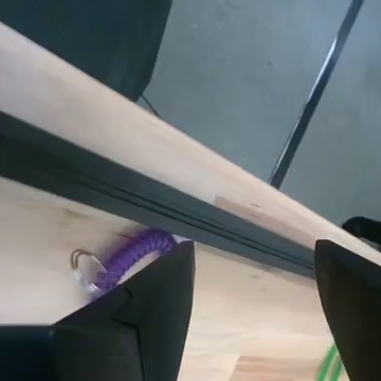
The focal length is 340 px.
Give me the side offset to the black rail at (45, 159), measured from the fingertips. Measure in millimeters.
Answer:
73 millimeters to the left.
How far forward until the jaws are level with the black rail at (45, 159)? Measure in millimeters.
Answer:
About 18 millimeters.
In the gripper's frame, what's the up/down move from the current aim to the black rail at (45, 159)? Measure in millimeters.
Answer:
26 millimeters up.
